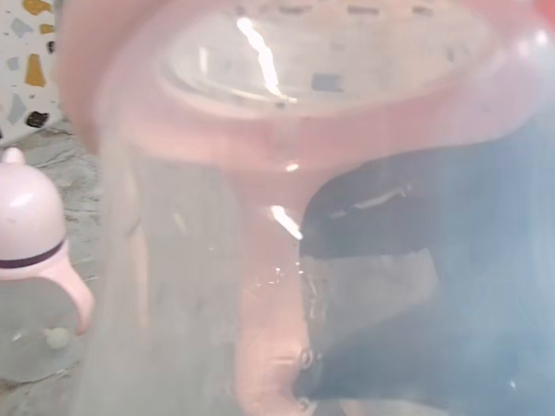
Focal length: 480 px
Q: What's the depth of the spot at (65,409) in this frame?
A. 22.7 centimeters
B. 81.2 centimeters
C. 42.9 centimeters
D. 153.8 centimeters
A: C
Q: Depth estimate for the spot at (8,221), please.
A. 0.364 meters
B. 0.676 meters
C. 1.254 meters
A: A
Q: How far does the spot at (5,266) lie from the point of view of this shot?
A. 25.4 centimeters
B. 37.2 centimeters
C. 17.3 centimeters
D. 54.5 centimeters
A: B
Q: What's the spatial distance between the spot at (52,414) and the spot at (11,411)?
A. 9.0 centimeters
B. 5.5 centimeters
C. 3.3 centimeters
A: C
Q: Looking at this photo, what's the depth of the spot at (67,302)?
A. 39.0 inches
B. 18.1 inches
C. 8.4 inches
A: B
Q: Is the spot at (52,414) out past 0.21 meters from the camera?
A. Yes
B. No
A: A
